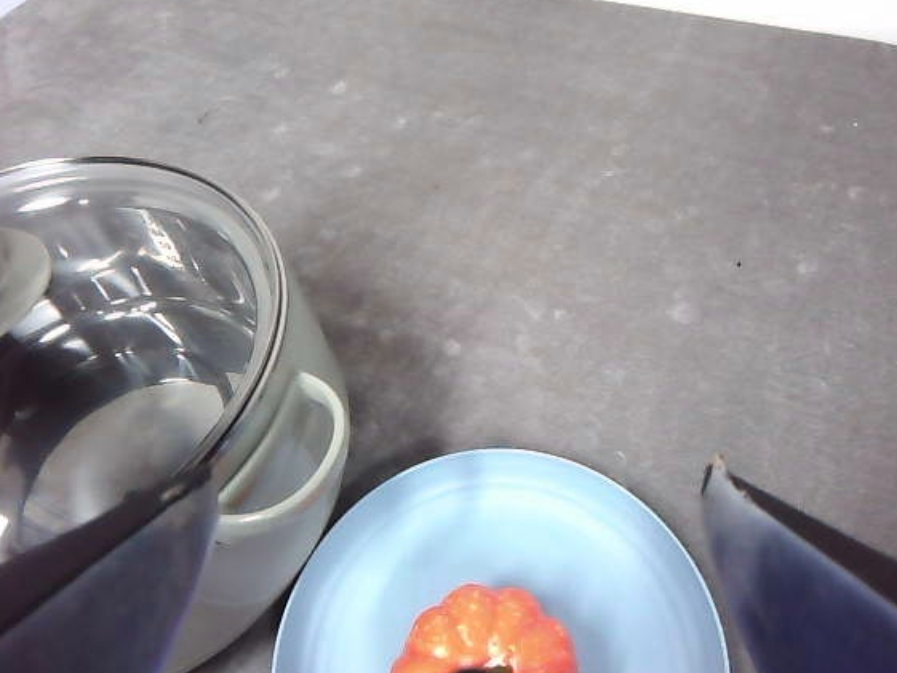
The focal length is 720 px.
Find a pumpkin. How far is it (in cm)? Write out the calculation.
Location: (488, 653)
Edges: (398, 657), (574, 657)
Apparent size = 574 - 398 = 176 px
True size ≈ 7.1 cm
Distance = focal length × true size / apparent size = 720 × 7.1 / 176 = 29.0 cm
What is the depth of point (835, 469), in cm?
37.8
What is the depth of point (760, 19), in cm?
62.6
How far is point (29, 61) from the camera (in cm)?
70.6
